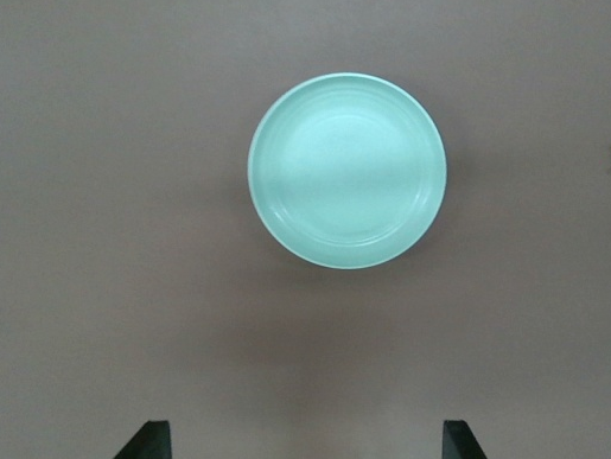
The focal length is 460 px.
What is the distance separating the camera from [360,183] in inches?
19.03

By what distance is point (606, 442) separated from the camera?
22.22 inches

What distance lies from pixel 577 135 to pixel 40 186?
0.57 m

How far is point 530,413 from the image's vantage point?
55.9 cm

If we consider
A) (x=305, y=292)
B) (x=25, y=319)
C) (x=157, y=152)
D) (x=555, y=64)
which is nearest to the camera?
(x=555, y=64)

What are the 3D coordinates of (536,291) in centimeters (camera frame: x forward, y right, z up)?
(50.9, 26.7, -7.1)

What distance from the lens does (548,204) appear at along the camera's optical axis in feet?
1.57

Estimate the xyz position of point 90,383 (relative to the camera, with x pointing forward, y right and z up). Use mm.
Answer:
(594, -274, -198)

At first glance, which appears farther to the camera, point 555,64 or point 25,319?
point 25,319

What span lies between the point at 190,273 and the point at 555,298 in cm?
42.4

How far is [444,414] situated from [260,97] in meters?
0.44

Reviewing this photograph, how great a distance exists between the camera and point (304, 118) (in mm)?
466

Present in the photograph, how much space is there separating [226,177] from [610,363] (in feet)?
1.67

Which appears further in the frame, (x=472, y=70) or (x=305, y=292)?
(x=305, y=292)

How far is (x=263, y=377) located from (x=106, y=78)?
0.38 metres

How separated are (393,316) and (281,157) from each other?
0.22 metres

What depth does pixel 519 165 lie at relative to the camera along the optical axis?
46.9 centimetres

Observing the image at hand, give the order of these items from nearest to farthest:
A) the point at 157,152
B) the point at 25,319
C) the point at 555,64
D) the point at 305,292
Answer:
the point at 555,64
the point at 157,152
the point at 305,292
the point at 25,319

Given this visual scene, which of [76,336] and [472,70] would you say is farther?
[76,336]

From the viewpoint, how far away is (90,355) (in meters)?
0.58

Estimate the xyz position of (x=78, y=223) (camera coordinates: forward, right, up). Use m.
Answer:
(0.528, -0.251, 0.006)

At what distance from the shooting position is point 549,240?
490 mm

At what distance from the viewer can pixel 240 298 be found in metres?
0.54
